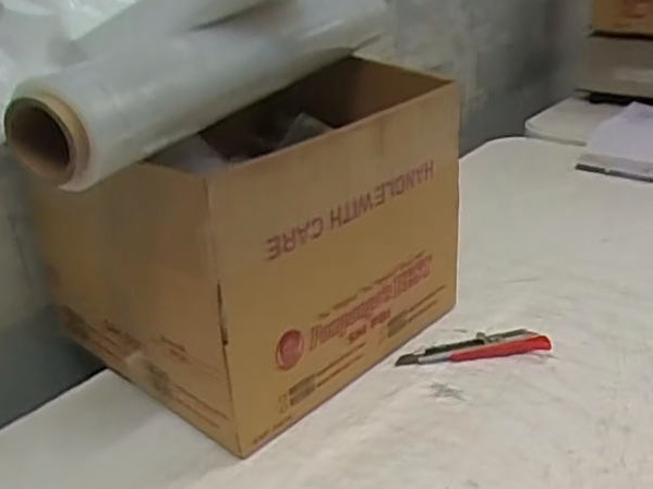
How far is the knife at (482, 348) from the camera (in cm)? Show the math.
Edge pixels: (398, 357), (550, 339)
Real span across the line of sight ≈ 17.5 cm
Span in the image = √((550 - 398)² + (357 - 339)²) = 153 px
Focal length ≈ 730 px
Distance from the camera = focal length × real span / span in the image = 730 × 17.5 / 153 = 83.5 cm
